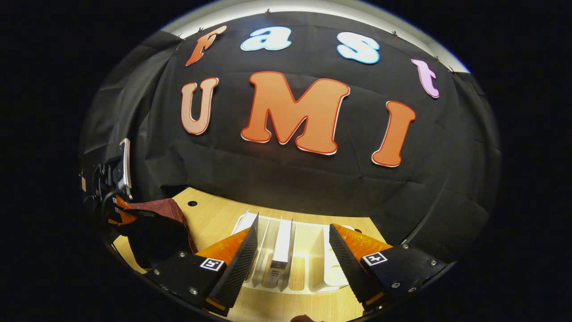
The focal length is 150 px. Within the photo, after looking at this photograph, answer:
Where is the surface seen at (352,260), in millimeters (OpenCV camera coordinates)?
(46, 76, 70)

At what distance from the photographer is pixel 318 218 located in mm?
673

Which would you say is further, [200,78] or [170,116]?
[170,116]

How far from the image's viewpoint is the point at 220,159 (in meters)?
0.597

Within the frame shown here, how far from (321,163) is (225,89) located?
0.515 metres

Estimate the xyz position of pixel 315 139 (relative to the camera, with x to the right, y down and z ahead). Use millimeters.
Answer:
(100, -99, 490)

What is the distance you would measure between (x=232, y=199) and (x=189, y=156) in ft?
1.184

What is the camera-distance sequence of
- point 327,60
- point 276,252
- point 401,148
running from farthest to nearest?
1. point 401,148
2. point 327,60
3. point 276,252

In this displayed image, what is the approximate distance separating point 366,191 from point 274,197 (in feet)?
1.429

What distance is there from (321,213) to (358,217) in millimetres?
233

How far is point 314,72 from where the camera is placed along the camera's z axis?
402 mm

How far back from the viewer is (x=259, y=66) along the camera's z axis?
16.43 inches

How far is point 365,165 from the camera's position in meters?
0.508

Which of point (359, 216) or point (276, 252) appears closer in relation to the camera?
point (276, 252)

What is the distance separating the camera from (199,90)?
47.1 centimetres

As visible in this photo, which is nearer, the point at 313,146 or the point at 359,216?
the point at 313,146

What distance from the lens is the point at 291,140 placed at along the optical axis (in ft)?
1.663

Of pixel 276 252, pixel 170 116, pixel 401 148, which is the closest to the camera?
pixel 276 252

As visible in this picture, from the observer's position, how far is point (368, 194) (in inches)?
22.98

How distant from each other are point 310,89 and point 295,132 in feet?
0.602

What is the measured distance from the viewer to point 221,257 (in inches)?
3.06

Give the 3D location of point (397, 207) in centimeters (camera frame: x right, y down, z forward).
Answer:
(62.1, 27.1, 58.6)

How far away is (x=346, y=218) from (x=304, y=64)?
843 millimetres
